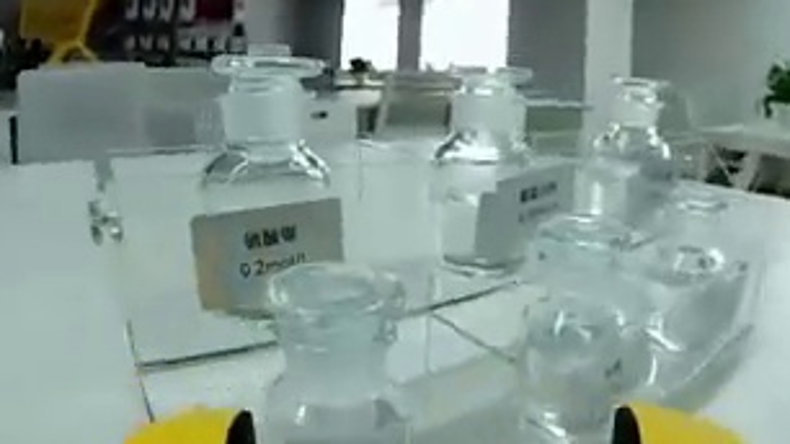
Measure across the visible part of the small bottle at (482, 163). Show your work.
Physical size ≈ 8.5 cm
Edge pixels: (482, 70), (482, 272)
Size in the image = 272 - 70 = 202 px
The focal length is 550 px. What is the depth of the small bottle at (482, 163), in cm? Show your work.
Distance = focal length * physical size / size in the image = 550 * 8.5 / 202 = 23.1 cm
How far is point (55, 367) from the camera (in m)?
0.221
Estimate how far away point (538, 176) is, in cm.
23.3
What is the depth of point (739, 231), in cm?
55.3
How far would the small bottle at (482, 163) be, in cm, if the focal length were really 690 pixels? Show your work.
Distance = focal length * physical size / size in the image = 690 * 8.5 / 202 = 29.0 cm
